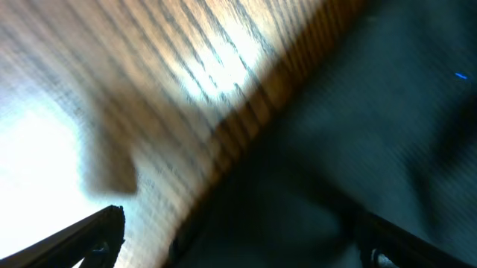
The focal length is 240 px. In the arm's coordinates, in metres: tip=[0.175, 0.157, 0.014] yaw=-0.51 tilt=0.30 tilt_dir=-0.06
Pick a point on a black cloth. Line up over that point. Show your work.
Black cloth: pixel (371, 135)
Where the gripper would land: (227, 196)
Error right in the image ~ 0.061 m
Error up in the image ~ 0.030 m
Image right, in the arm's axes = (cos(yaw), sin(yaw)) = (cos(-0.51), sin(-0.51)) = (0.873, -0.488)
Image up, in the arm's axes = (-sin(yaw), cos(yaw)) = (0.488, 0.873)
Move = error right * image right + error up * image up = 0.061 * (0.873, -0.488) + 0.030 * (0.488, 0.873) = (0.068, -0.004) m
Goal = tip + move = (0.175, 0.157) + (0.068, -0.004) = (0.243, 0.153) m
Distance to move = sqrt(0.068**2 + (-0.004)**2) = 0.068 m
Lined up before moving (within 0.02 m)? 0.068 >= 0.02, so no
